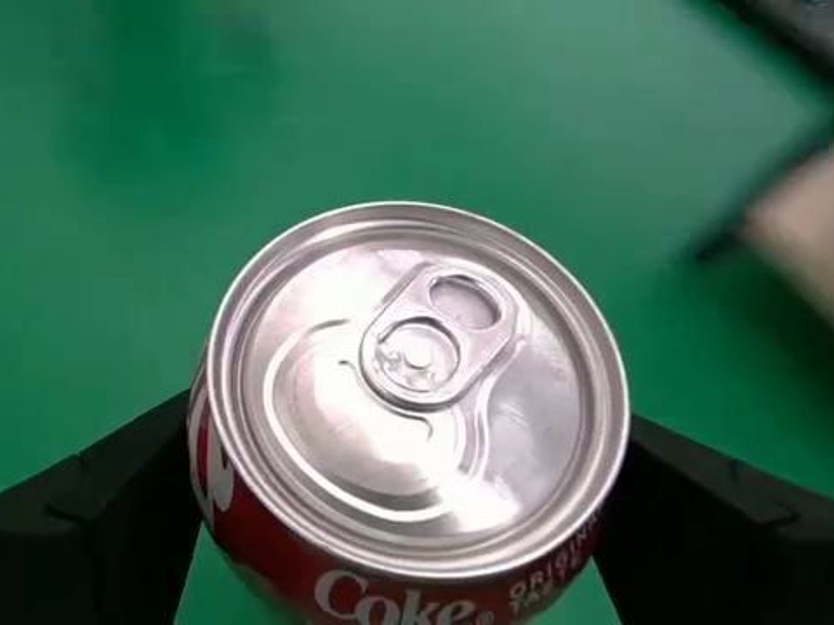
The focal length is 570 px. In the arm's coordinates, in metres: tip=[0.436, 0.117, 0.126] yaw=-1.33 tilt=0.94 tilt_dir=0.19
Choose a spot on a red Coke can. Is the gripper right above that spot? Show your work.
Red Coke can: pixel (416, 372)
Spot straight below the gripper: (391, 412)
Gap right in the image ≈ -0.002 m
Gap up in the image ≈ -0.008 m, after correcting for the viewing angle (in raw pixels, the point is above the landing spot)
Image right, in the arm's axes = (cos(yaw), sin(yaw)) = (cos(-1.33), sin(-1.33)) = (0.238, -0.971)
Image up, in the arm's axes = (-sin(yaw), cos(yaw)) = (0.971, 0.238)
Move = gap right × image right + gap up × image up = -0.002 × (0.238, -0.971) + (-0.008) × (0.971, 0.238) = (-0.008, 0.000) m
Target = tip + move = (0.436, 0.117) + (-0.008, 0.000) = (0.428, 0.117) m
Length of the move = √((-0.008)² + 0.000²) = 0.008 m
Lined up (within 0.02 m)? 0.008 < 0.02, so yes
